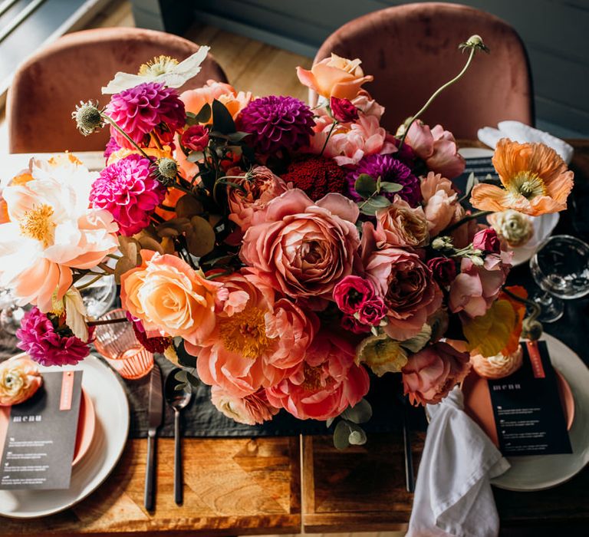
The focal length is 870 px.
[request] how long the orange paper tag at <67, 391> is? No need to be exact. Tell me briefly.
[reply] My estimate is 6 centimeters.
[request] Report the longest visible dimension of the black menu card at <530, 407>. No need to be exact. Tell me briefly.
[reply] It comes to about 17 centimeters.
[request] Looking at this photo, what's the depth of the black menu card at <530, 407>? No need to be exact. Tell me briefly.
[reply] Close to 131 centimeters.
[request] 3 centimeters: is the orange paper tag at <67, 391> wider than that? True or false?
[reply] false
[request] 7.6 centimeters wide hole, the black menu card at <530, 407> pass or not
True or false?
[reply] false
